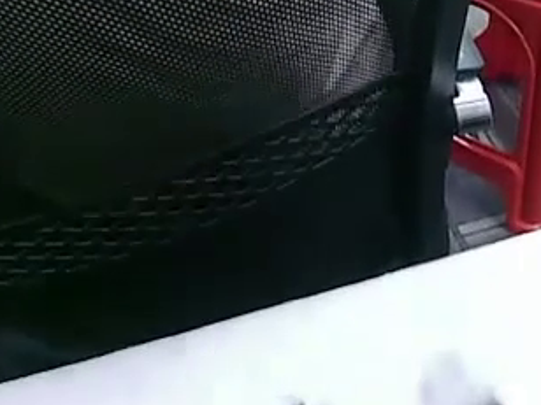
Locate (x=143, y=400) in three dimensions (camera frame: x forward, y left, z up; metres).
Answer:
(0.368, 0.059, -0.091)

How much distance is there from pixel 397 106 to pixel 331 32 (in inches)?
3.59

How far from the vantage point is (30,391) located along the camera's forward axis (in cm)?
37.7

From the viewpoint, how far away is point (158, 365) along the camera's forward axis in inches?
15.03

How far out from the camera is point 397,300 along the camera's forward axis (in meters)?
0.40

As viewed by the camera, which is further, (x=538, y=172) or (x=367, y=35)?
(x=538, y=172)

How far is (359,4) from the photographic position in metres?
0.51

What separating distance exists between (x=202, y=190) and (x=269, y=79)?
9.8 centimetres

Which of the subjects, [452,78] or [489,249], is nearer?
[489,249]

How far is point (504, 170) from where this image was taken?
44.39 inches

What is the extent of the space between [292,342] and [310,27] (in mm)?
216

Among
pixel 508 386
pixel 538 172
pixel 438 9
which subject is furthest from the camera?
pixel 538 172

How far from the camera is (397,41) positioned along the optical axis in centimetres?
54.1

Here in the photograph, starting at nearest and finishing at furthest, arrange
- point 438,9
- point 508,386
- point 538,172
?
point 508,386 < point 438,9 < point 538,172

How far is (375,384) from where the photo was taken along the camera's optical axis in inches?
14.42

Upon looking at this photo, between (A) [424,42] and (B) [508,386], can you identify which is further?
(A) [424,42]

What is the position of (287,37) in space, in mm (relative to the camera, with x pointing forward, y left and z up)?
(509, -11, 103)

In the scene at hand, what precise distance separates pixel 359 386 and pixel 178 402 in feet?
0.28

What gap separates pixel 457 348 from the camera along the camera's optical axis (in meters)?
0.37

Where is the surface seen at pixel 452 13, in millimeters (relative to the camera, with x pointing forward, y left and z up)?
(517, -117, 122)

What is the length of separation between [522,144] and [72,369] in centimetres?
85.9

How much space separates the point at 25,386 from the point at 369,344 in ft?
0.53

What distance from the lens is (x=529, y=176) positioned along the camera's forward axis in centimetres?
111.1
